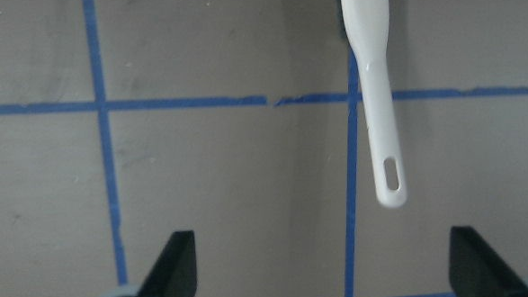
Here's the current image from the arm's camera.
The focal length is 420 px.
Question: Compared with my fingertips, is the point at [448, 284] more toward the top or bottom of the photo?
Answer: bottom

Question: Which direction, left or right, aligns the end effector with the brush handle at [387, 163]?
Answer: right

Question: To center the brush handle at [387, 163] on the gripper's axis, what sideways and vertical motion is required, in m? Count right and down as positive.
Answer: (0.069, 0.026)

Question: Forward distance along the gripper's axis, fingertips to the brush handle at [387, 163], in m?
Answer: 0.192

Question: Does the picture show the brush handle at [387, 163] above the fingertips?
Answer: yes

